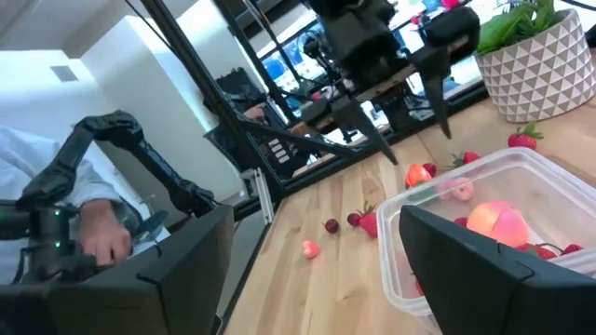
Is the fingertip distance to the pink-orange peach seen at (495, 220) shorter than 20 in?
Yes.

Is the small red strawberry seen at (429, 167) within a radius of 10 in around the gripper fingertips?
No.

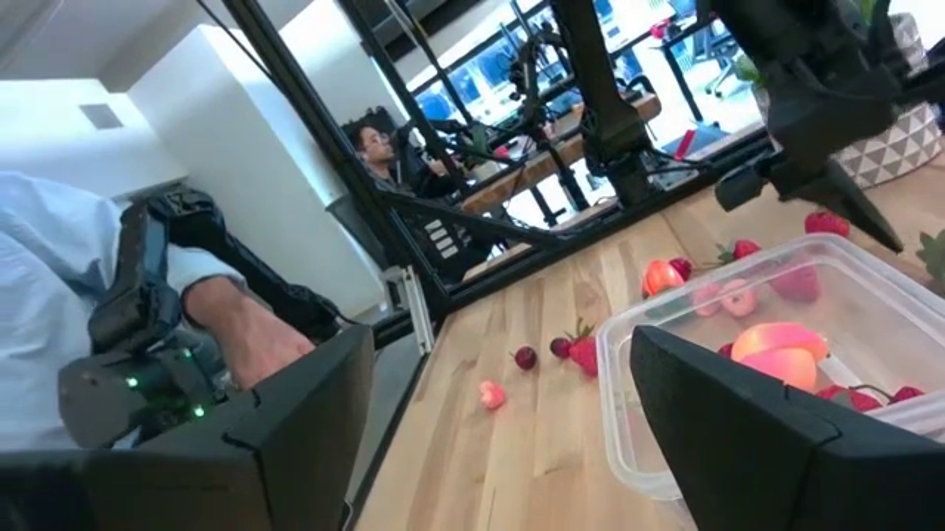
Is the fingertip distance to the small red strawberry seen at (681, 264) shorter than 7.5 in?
No.

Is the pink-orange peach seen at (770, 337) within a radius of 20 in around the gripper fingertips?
Yes.

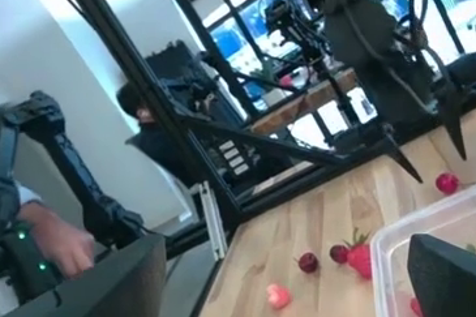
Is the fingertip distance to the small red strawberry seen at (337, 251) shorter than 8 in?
No.

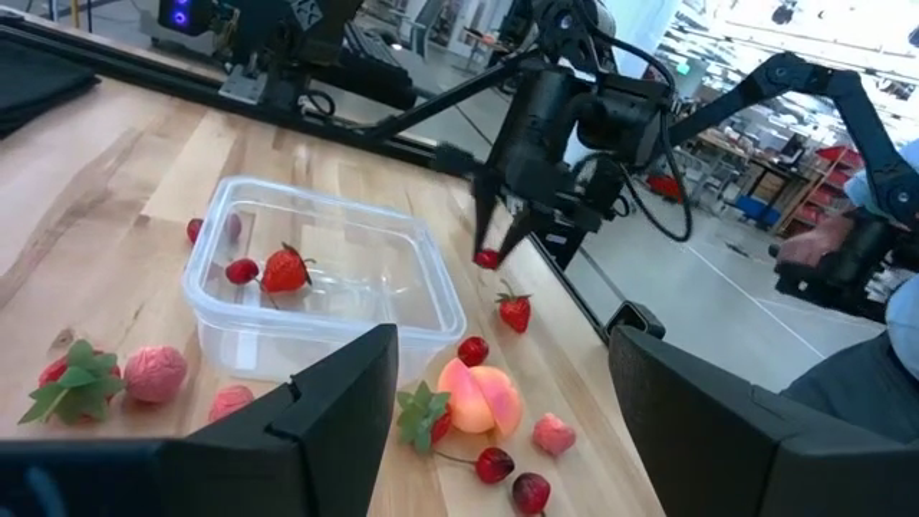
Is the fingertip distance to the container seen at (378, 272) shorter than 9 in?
No.

